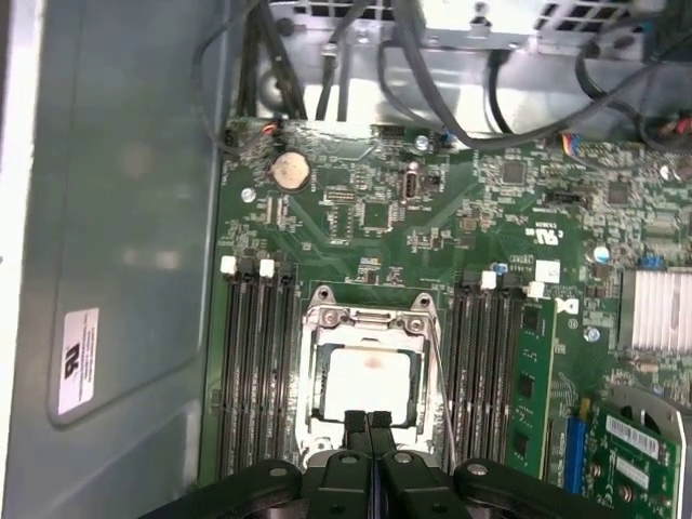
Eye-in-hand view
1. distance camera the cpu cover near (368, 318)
23.1 centimeters, roughly.
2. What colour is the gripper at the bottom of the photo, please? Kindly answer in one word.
Black
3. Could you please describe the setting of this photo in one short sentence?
It is the inside of an open computer or server case.
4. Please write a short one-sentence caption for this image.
A black gripper reaches toward the processor socket on a computer motherboard.
